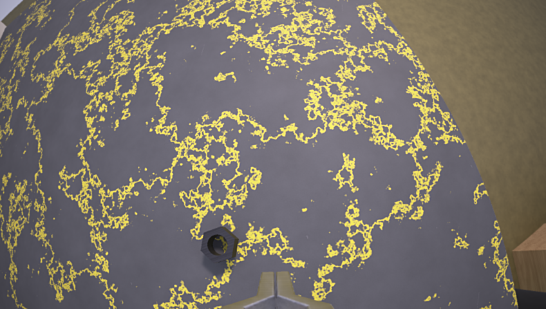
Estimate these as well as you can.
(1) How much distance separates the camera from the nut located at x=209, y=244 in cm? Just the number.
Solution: 25.2
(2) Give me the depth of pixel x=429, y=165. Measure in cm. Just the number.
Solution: 26.1
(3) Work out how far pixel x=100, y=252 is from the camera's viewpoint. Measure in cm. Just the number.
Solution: 27.0
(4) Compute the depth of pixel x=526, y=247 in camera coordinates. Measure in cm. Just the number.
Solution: 87.0
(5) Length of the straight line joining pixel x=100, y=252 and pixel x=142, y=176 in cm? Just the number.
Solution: 11.4
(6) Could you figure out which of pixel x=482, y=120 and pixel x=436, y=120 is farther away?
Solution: pixel x=482, y=120
